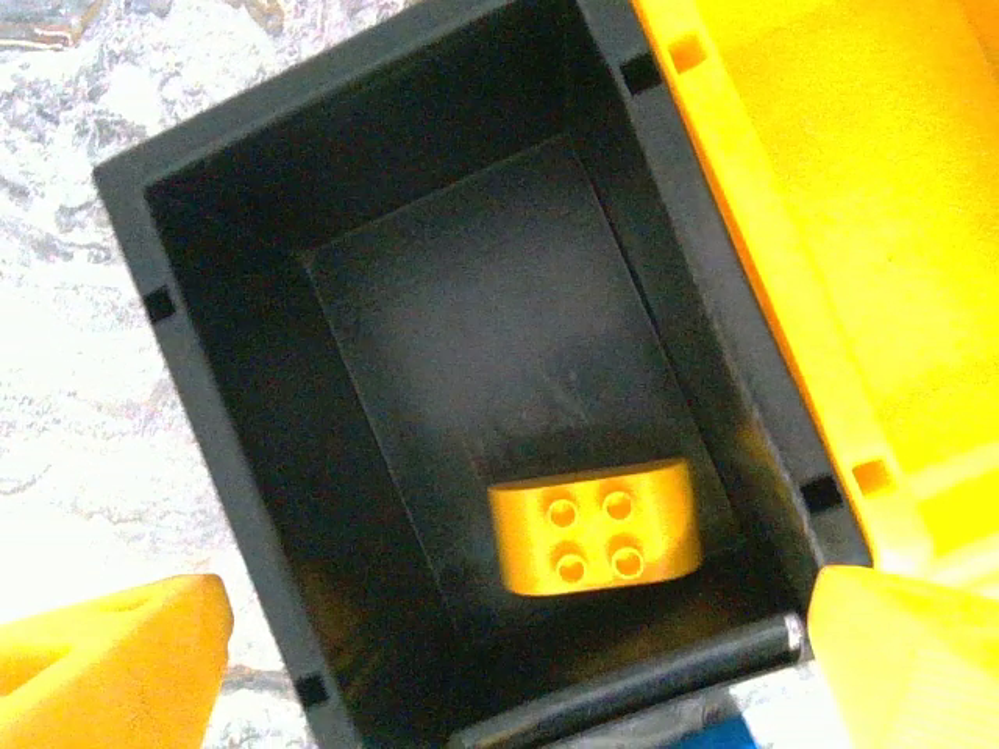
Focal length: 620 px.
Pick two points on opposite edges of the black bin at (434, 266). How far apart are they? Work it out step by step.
True size ≈ 16.2 cm
Opposite edges: (350, 41), (602, 677)
Size in the image = √((602 − 350)² + (677 − 41)²) = 684 px
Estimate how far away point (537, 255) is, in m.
0.199
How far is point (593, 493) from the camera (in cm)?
17.0
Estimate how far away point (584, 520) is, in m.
0.170
